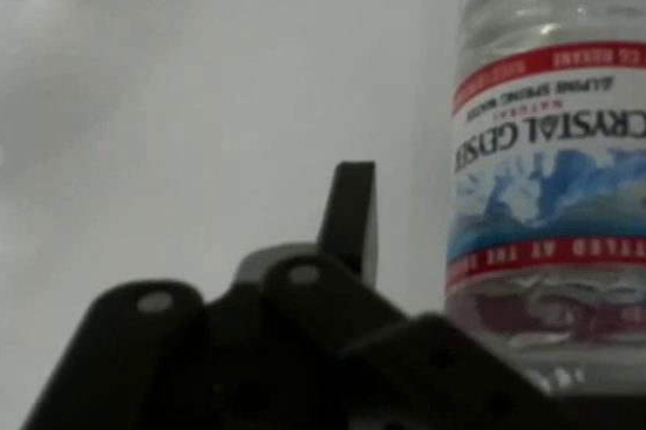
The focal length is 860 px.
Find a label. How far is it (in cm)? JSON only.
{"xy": [618, 177], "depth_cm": 14.5}
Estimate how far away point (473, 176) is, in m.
0.16
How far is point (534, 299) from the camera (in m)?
0.14
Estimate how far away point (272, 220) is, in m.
0.19
